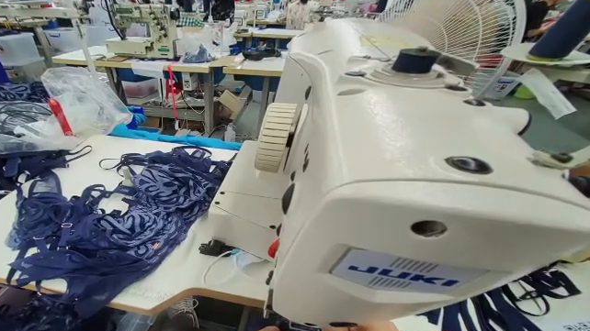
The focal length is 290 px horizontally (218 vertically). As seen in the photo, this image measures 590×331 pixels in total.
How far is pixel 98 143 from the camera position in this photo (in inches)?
28.13

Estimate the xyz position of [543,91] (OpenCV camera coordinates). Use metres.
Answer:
(0.409, -0.151, 0.698)

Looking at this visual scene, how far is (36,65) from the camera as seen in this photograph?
11.647 ft

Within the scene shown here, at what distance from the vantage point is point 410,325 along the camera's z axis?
1.334ft

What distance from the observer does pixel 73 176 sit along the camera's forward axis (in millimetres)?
581

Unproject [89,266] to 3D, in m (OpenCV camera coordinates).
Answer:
(-0.299, 0.191, 0.339)

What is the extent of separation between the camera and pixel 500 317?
46.0 centimetres

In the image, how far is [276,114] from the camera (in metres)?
0.23

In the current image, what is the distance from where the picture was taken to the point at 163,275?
1.262ft

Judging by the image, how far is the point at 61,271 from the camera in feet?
1.08

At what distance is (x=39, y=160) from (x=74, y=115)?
0.26 metres

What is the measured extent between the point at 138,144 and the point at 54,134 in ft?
0.69

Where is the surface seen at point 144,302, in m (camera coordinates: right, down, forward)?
(-0.210, 0.257, 0.336)

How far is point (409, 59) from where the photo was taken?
20.4 cm
